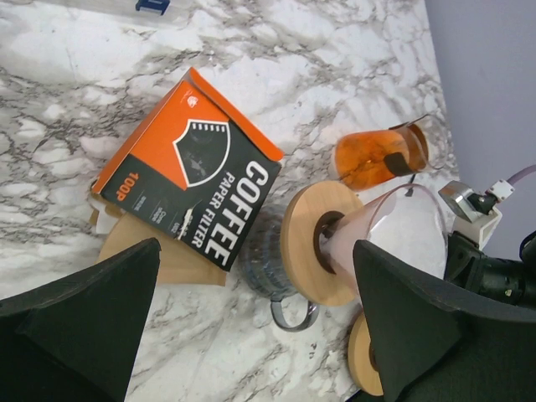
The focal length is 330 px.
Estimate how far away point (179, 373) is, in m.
0.320
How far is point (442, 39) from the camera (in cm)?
75.2
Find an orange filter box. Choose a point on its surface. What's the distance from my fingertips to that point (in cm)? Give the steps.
Where the fingertips would meet: pixel (255, 246), depth: about 14.9 cm
Orange filter box: pixel (196, 169), depth: about 29.5 cm
Ahead = object depth - fingertip depth = 29.5 - 14.9 = 14.6 cm
Right of the fingertips: about -6.0 cm
Down from the fingertips: about -5.1 cm
Straight-line distance = sqrt(ahead^2 + right^2 + down^2) = sqrt(14.6^2 + (-6.0)^2 + (-5.1)^2) = 16.6 cm
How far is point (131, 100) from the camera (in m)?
0.323
